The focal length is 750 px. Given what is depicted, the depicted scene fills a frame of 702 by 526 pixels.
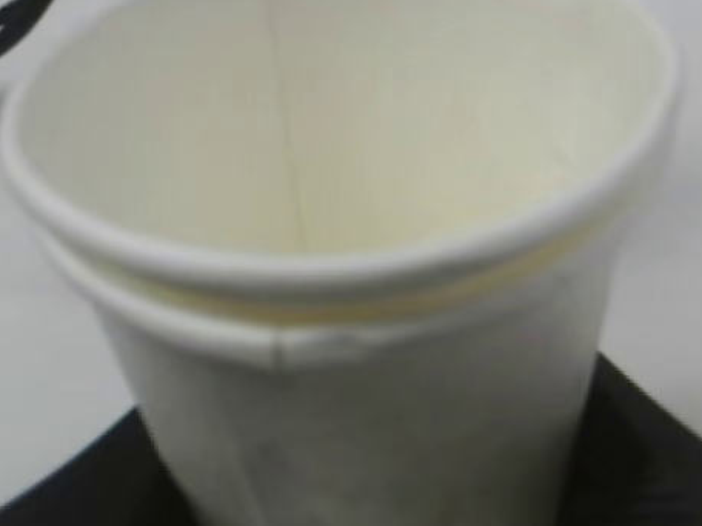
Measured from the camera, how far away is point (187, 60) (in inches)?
3.60

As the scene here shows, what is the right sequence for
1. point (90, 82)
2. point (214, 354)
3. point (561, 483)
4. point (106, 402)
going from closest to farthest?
point (214, 354)
point (90, 82)
point (561, 483)
point (106, 402)

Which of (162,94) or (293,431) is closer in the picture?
(293,431)

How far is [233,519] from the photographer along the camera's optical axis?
0.09m

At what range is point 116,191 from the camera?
0.287ft

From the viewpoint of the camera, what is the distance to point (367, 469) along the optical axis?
7.0cm

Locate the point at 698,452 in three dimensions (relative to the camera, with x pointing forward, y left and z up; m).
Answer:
(0.083, -0.038, -0.021)

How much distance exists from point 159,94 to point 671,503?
0.07 meters

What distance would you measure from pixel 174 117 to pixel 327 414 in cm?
4.6

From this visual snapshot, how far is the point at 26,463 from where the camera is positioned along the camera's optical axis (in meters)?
0.23

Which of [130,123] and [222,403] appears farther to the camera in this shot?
[130,123]

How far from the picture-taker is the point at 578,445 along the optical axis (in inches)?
3.85

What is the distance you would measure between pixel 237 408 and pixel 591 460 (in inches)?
1.94

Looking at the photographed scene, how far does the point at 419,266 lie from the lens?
5.5 centimetres

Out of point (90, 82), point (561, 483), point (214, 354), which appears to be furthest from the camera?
point (561, 483)

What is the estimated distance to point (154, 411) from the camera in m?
0.08

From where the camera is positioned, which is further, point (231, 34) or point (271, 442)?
point (231, 34)

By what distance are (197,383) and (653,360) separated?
197 mm

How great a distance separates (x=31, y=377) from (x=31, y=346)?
0.052 ft

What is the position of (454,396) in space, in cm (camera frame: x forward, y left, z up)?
(6.6, -0.9, -1.1)

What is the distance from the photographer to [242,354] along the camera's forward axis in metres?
0.06

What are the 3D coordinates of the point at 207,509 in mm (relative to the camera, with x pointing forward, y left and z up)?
(88, 16, -28)
